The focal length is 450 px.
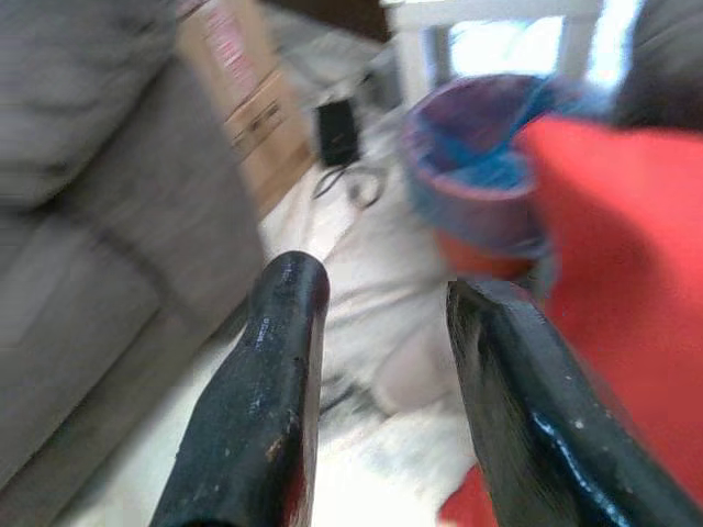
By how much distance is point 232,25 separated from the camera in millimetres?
757

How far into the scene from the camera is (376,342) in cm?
75.2

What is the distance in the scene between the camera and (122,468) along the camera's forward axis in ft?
2.37

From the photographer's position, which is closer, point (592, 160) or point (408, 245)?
point (592, 160)

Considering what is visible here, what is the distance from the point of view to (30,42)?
1.305ft

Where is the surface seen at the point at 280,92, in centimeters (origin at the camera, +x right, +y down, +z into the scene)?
(-14.5, -33.3, 88.1)

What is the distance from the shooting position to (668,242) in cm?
20.8

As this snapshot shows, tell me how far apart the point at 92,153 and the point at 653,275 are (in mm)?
482

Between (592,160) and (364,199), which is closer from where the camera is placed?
(592,160)

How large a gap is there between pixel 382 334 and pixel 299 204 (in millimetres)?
363

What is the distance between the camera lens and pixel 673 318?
0.22 metres

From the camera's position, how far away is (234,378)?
0.203ft

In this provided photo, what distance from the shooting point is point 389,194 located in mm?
935

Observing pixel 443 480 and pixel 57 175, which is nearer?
pixel 57 175

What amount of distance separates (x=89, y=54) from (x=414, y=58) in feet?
1.81

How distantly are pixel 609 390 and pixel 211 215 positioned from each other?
61.6 centimetres

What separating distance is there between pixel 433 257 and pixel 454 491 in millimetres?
390

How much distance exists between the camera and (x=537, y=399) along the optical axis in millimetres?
59

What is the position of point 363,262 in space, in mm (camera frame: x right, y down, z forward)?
(16, 1, 849)

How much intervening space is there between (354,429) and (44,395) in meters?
0.40

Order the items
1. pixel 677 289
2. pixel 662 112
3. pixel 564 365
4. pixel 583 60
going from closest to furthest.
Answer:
pixel 564 365 → pixel 677 289 → pixel 662 112 → pixel 583 60

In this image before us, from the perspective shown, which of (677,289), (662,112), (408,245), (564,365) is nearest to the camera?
(564,365)

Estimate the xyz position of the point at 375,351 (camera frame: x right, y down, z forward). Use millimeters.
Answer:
(34, 148, 740)
